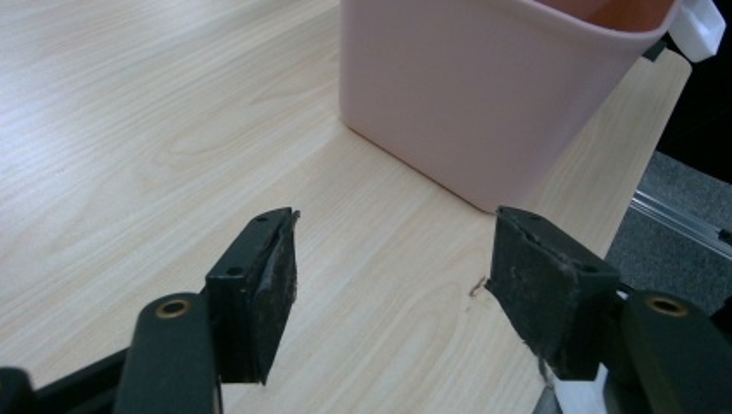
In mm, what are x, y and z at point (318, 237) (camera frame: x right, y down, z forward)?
(-28, 18, 222)

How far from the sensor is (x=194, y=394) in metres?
0.05

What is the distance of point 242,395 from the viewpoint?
0.556 feet

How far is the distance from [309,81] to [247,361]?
0.881 feet

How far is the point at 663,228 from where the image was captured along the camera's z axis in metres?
1.11

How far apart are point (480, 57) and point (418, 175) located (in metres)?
0.10

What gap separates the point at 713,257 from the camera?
106.2 centimetres

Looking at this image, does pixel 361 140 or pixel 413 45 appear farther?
pixel 361 140

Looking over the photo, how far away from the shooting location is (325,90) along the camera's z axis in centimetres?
30.2

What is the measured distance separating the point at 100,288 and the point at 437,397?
0.18 meters

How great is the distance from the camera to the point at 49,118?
0.25 meters

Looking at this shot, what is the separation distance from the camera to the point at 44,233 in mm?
205

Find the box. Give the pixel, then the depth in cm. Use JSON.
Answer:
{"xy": [482, 95], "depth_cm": 18.8}

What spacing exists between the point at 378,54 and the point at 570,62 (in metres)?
0.10

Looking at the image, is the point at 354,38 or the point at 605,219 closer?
the point at 354,38

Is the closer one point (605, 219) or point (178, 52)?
point (605, 219)

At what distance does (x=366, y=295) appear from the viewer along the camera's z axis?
0.669 ft

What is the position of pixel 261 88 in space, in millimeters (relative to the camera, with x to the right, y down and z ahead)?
(-82, -93, 295)
